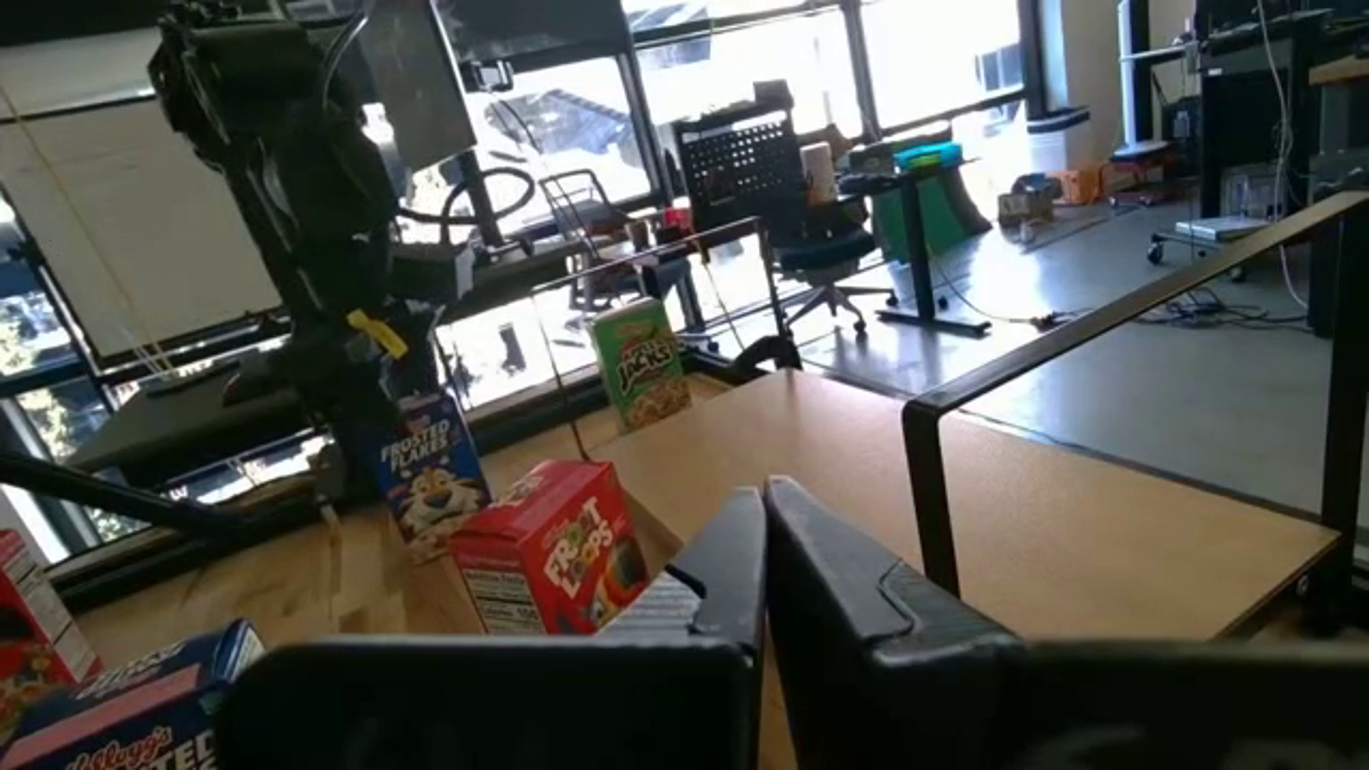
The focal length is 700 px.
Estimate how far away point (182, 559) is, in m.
0.644
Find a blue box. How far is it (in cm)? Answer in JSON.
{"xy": [125, 724], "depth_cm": 22.5}
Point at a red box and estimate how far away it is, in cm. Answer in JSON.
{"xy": [544, 548], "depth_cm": 29.4}
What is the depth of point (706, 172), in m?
2.421
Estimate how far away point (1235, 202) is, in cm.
331.1
